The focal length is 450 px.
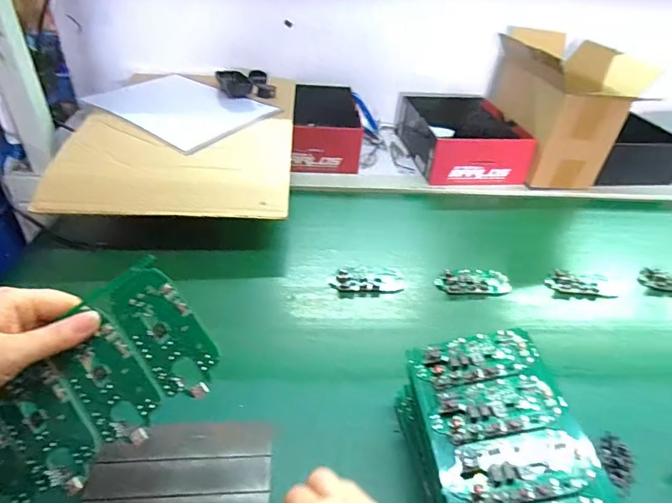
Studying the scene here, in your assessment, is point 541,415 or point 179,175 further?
point 179,175

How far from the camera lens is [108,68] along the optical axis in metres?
0.957

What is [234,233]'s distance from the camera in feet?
2.347

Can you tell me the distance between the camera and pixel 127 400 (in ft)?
1.045

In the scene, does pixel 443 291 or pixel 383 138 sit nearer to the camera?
pixel 443 291

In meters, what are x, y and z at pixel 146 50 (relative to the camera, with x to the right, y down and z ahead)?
(-0.411, -0.436, 0.971)

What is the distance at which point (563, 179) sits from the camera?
0.835 metres

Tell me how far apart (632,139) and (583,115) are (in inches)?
10.27

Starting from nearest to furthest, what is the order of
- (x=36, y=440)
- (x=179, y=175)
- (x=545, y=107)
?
(x=36, y=440) < (x=179, y=175) < (x=545, y=107)

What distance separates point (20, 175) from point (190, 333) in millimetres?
686

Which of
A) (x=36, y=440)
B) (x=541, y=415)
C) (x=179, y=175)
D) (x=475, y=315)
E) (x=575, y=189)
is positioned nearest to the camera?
(x=36, y=440)

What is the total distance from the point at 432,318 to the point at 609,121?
49.9 cm

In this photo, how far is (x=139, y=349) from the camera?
322 millimetres

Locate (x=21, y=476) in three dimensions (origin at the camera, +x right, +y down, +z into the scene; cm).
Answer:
(-21.2, 15.1, 30.1)

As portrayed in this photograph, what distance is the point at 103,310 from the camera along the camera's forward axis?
324mm

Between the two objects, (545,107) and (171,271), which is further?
(545,107)

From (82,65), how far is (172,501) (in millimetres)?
910

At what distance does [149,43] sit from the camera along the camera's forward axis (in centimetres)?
96.1

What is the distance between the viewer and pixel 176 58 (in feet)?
3.264

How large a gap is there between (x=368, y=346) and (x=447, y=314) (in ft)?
0.404

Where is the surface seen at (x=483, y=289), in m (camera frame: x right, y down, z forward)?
(0.200, 0.052, 0.607)

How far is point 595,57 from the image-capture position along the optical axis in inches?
33.40

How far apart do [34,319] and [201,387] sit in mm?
125
